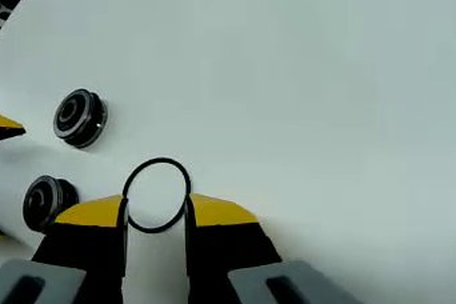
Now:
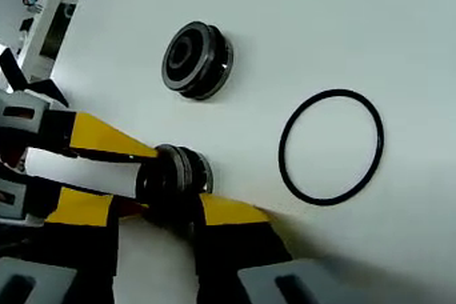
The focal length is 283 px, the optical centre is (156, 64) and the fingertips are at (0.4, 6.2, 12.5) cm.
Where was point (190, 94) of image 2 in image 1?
[70, 142]
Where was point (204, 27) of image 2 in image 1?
[88, 94]
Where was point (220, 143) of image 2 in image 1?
[85, 180]
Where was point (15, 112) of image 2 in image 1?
out of view
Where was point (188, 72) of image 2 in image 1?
[71, 126]
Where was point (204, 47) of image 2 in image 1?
[85, 110]
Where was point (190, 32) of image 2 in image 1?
[77, 96]
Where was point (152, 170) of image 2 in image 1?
[36, 191]
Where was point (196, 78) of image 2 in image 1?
[76, 131]
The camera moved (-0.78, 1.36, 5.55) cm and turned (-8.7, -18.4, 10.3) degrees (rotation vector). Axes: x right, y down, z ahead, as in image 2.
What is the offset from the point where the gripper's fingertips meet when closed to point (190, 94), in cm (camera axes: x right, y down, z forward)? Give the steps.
Same point in image 1: (70, 142)
Lens distortion: too large to triangulate
Depth by eye: about 15.4 cm
Right of the camera = (x - centre x) * depth / focal length = (190 - 156) * 15.4 / 283 = 1.9 cm
Down from the camera = (y - centre y) * depth / focal length = (94 - 64) * 15.4 / 283 = 1.6 cm
From the fingertips = (right, down, depth) - fingertips = (1.9, 1.6, 15.4) - (0.4, 6.2, 12.5) = (1.5, -4.6, 2.9) cm
Between the fingers? no
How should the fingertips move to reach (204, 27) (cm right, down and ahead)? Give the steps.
Same point in image 1: (88, 94)
Lens distortion: too large to triangulate
Depth by eye: about 15.1 cm
Right of the camera = (x - centre x) * depth / focal length = (204 - 156) * 15.1 / 283 = 2.6 cm
Down from the camera = (y - centre y) * depth / focal length = (27 - 64) * 15.1 / 283 = -2.0 cm
From the fingertips = (right, down, depth) - fingertips = (2.6, -2.0, 15.1) - (0.4, 6.2, 12.5) = (2.2, -8.2, 2.6) cm
Between the fingers? no
